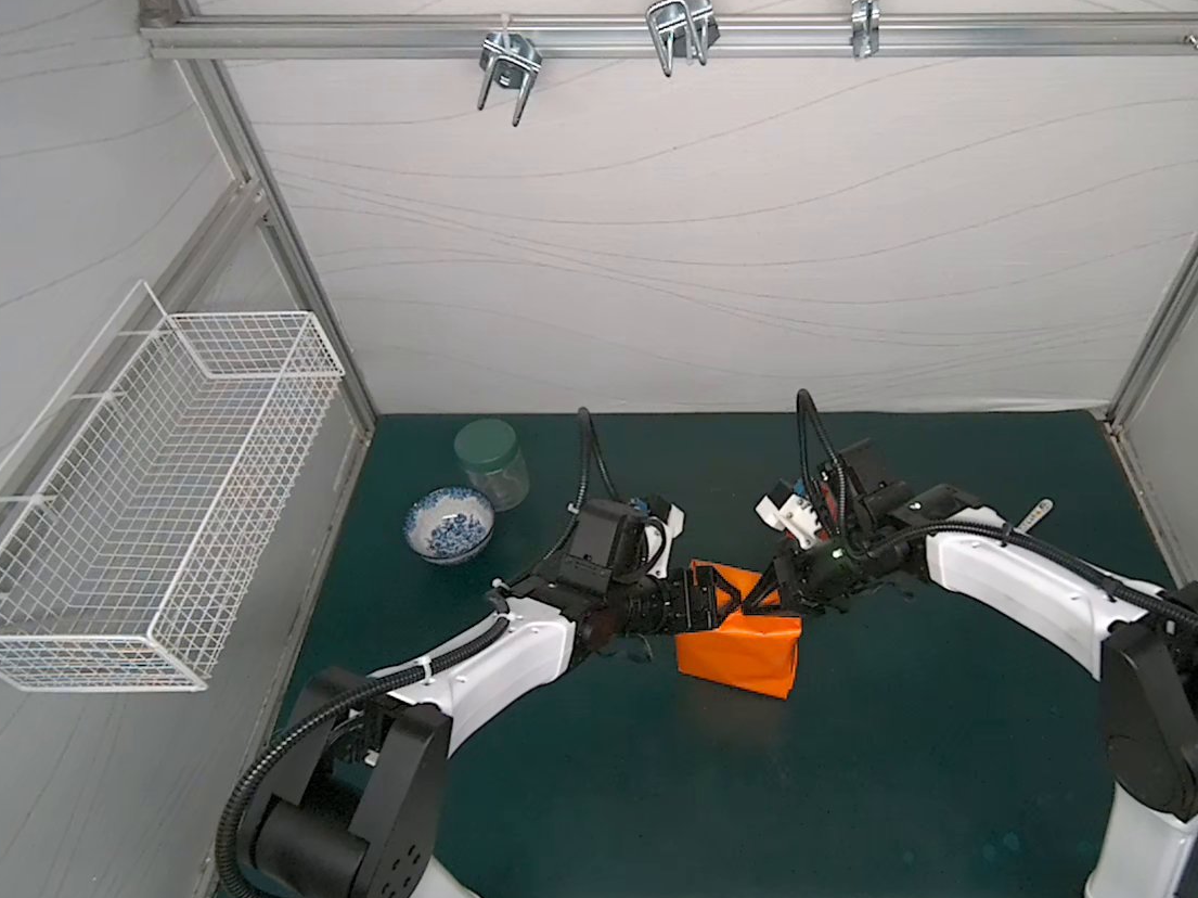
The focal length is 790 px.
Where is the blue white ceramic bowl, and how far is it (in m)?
(449, 525), 1.094 m
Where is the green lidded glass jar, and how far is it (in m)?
(489, 451), 1.056 m
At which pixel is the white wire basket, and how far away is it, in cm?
(97, 550), 68.2 cm
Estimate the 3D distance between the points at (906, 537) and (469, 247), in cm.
71.7
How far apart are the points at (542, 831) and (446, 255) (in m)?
0.72
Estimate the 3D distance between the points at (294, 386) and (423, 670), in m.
0.38
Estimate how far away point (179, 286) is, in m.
0.81
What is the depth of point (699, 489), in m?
0.85
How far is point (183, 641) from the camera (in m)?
0.58
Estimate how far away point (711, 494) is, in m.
0.86
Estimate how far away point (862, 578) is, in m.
0.77
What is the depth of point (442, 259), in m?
1.05
